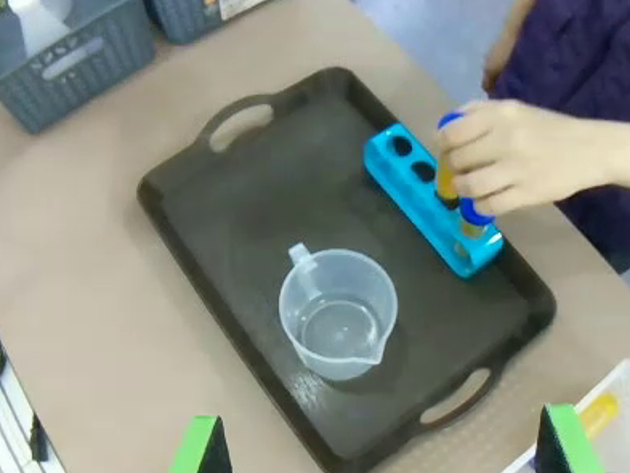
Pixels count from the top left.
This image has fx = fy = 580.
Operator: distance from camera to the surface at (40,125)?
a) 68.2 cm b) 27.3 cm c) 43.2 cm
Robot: a
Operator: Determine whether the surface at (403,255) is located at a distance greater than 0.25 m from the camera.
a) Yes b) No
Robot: a
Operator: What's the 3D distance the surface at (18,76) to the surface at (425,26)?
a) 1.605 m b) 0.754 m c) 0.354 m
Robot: a
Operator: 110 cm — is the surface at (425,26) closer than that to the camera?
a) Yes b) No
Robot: b
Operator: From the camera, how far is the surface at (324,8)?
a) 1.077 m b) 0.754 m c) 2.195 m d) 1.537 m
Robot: b
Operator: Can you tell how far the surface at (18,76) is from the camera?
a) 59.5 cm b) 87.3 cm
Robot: a
